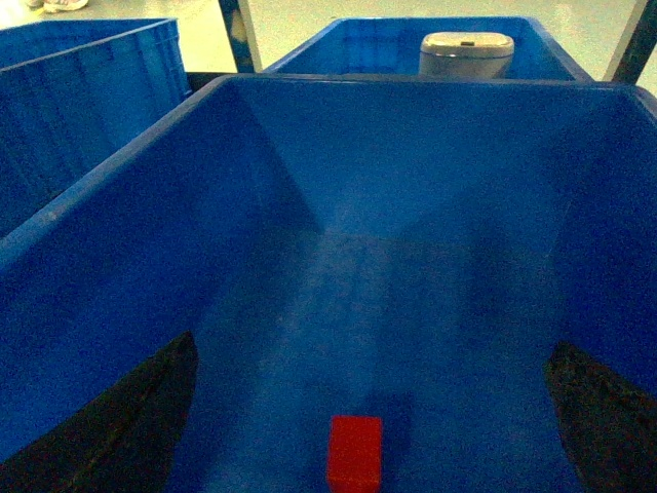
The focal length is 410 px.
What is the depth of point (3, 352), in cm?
18.2
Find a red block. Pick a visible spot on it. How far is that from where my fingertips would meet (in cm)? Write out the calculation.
Where the fingertips would meet: pixel (372, 347), depth: about 10.1 cm
Red block: pixel (354, 442), depth: about 24.6 cm
Ahead = object depth - fingertip depth = 24.6 - 10.1 = 14.5 cm
Right of the fingertips: about 0.2 cm
Down from the fingertips: about 9.0 cm
Total distance = sqrt(ahead^2 + right^2 + down^2) = sqrt(14.5^2 + 0.2^2 + 9.0^2) = 17.1 cm
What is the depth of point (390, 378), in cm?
32.2
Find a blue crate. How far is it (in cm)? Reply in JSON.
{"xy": [85, 84], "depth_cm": 60.1}
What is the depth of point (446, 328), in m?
0.359
